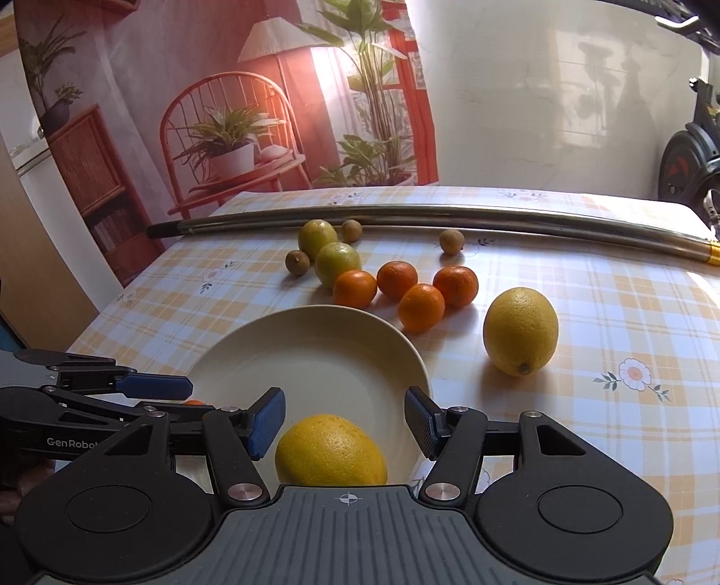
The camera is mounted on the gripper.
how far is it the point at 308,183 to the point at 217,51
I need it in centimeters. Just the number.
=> 53.7
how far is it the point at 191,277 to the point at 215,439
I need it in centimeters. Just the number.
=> 41.8
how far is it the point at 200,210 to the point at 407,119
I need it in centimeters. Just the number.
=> 75.7
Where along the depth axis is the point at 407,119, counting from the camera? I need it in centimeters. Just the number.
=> 101.1
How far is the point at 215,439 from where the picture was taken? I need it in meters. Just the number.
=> 0.078
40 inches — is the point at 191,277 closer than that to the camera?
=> yes
